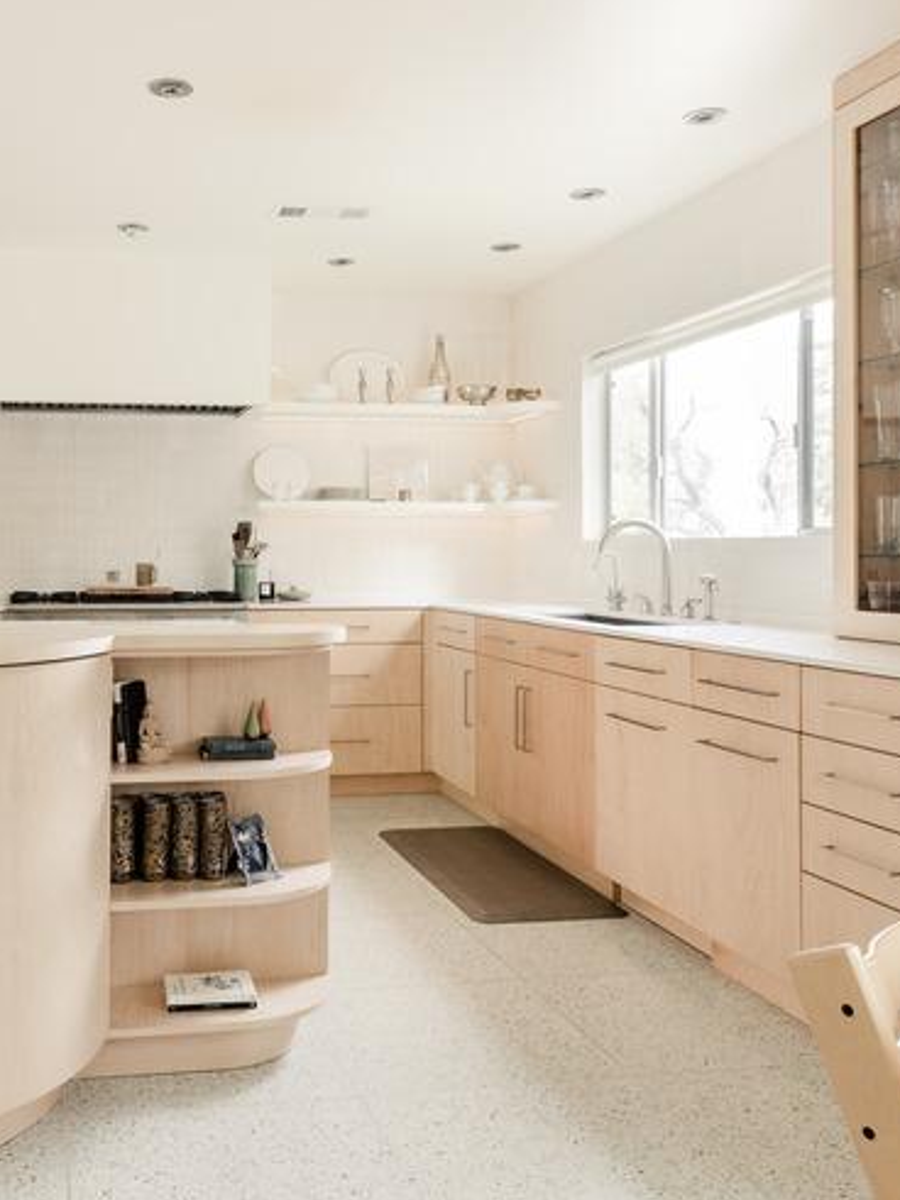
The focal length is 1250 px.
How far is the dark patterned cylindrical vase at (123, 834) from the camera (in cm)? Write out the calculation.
Edges: (125, 794), (124, 883)
Physical size ≈ 19.3 cm
Size in the image = √((125 − 124)² + (883 − 794)²) = 89 px
Depth = focal length × physical size / size in the image = 1250 × 19.3 / 89 = 271.1 cm
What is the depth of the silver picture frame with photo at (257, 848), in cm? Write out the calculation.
Edges: (243, 815), (259, 883)
Physical size ≈ 15.6 cm
Size in the image = √((259 − 243)² + (883 − 815)²) = 70 px
Depth = focal length × physical size / size in the image = 1250 × 15.6 / 70 = 278.6 cm
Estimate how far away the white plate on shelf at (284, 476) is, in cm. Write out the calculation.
Edges: (250, 473), (311, 473)
Physical size ≈ 31.5 cm
Size in the image = 311 − 250 = 61 px
Depth = focal length × physical size / size in the image = 1250 × 31.5 / 61 = 645.5 cm
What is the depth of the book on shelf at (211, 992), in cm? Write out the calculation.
Edges: (162, 992), (257, 989)
Physical size ≈ 20.5 cm
Size in the image = √((257 − 162)² + (992 − 989)²) = 95 px
Depth = focal length × physical size / size in the image = 1250 × 20.5 / 95 = 269.7 cm
